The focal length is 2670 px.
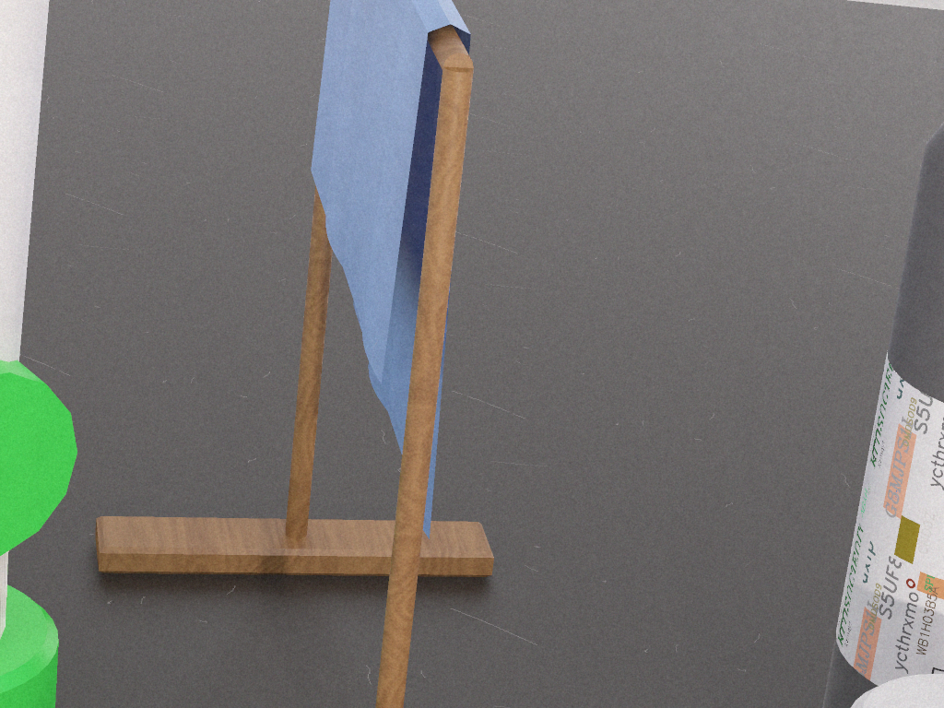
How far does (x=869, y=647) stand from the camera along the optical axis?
96.9 centimetres

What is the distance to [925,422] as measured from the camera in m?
0.93

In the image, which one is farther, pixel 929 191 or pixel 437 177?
pixel 929 191

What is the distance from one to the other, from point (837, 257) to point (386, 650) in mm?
692

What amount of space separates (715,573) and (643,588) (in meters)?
0.04

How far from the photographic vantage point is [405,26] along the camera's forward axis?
32.52 inches

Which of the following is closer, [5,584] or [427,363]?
[427,363]

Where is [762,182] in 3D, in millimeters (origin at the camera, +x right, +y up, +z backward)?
(173, 102, -1588)

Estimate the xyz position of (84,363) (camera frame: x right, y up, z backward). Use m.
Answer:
(-0.181, -0.005, -1.249)

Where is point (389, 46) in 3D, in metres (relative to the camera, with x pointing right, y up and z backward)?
(-0.026, 0.098, -0.852)

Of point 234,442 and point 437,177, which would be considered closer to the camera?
point 437,177

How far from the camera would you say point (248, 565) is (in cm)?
107.4

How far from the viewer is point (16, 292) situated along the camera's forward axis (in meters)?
0.89

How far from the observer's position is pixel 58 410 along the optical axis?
2.940ft

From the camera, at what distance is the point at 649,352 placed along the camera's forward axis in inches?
52.45

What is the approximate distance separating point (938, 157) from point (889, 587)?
0.16m

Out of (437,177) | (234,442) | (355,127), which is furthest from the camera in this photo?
(234,442)

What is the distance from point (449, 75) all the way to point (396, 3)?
79 millimetres

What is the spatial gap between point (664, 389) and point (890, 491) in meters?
0.35

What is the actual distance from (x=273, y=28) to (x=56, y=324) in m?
0.53

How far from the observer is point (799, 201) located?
1563 mm

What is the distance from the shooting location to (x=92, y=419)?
1.19 meters

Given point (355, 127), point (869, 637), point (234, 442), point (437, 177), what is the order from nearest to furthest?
1. point (437, 177)
2. point (355, 127)
3. point (869, 637)
4. point (234, 442)
